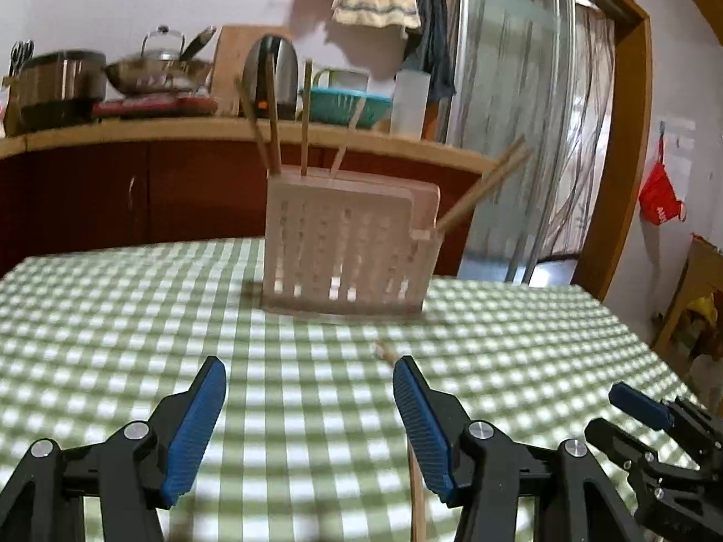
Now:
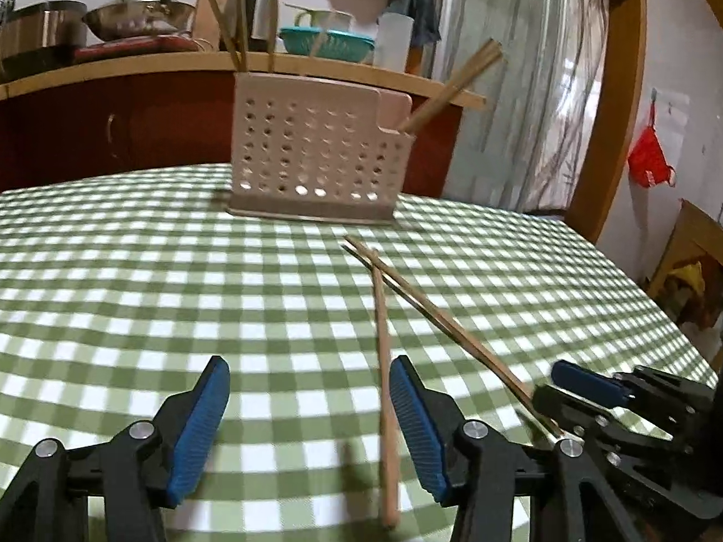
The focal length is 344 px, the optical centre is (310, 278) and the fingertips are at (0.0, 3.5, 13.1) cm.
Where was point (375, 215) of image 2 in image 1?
[404, 313]
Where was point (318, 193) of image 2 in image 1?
[350, 296]
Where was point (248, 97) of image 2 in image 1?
[282, 200]
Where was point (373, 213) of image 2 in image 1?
[402, 312]
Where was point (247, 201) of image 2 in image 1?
[279, 304]
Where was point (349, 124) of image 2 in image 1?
[382, 227]
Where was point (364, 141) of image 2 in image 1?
[396, 243]
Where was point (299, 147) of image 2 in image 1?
[332, 251]
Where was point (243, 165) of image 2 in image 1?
[276, 268]
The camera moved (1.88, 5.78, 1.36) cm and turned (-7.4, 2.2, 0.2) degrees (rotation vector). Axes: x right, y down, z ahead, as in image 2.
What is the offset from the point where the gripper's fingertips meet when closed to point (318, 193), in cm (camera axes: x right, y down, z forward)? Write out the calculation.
Match in image 1: (350, 296)
Lens distortion: small
Corrected for the turn = (350, 296) rotated by (7.4, -2.2, -0.2) degrees = (337, 251)
Shift in y = 251 - 193 = 58 px
Pixels from centre = 251 - 278 = -27 px
Depth = (focal length * move down - pixels from centre * move ahead) / shift = (344 * 5.78 - (-27) * 1.36) / 58 = (1988.32 - (-36.72)) / 58 = 2025.04 / 58 = 34.9 cm
Right of the camera: about 0.8 cm
Down from the camera: about -8.9 cm
Offset = (right, down, depth) - fingertips = (0.8, -8.9, 34.9) - (0.0, 3.5, 13.1) = (0.8, -12.4, 21.8) cm
Between the fingers? no
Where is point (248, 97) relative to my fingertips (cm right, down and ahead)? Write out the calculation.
Match in image 1: (282, 200)
Lens distortion: too large to triangulate
Depth by eye: about 28.1 cm
Right of the camera: about -5.8 cm
Down from the camera: about -16.7 cm
Offset = (right, down, depth) - fingertips = (-5.8, -16.7, 28.1) - (0.0, 3.5, 13.1) = (-5.8, -20.2, 15.0) cm
Between the fingers? no
